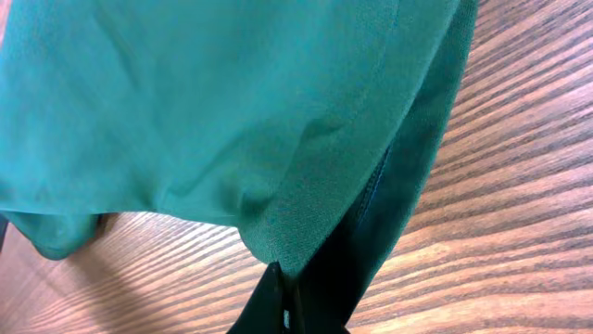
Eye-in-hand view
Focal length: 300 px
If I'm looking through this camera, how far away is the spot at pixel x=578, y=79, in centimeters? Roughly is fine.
11 cm
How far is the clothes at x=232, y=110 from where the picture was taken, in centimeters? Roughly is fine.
17 cm
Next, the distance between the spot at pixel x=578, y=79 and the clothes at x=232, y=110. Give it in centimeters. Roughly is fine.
15 cm
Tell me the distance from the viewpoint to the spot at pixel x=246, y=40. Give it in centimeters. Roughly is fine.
16 cm
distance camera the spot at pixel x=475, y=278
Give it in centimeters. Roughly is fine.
14 cm
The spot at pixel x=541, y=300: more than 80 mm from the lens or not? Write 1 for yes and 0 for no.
1
